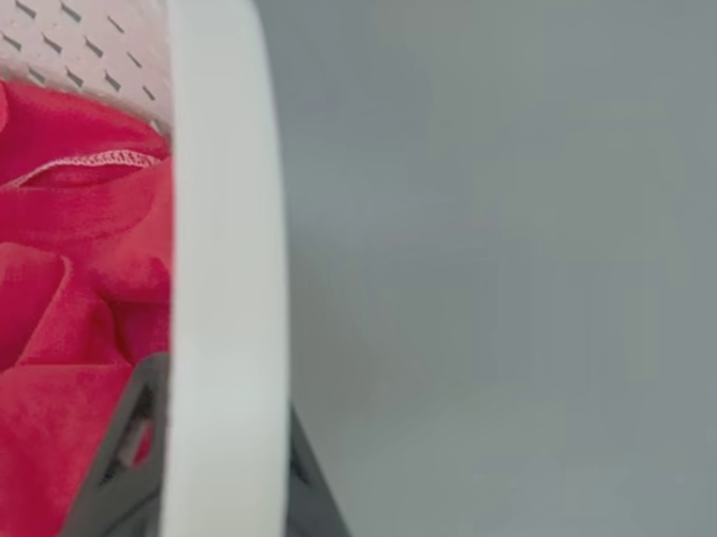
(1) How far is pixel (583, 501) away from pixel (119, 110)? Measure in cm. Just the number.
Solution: 14.6
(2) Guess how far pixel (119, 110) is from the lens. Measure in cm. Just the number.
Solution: 16.9
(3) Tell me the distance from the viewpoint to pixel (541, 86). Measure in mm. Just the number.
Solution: 202
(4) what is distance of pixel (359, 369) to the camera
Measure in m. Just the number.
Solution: 0.195
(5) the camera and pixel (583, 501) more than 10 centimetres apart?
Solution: Yes.
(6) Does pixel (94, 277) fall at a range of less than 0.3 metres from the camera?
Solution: Yes.
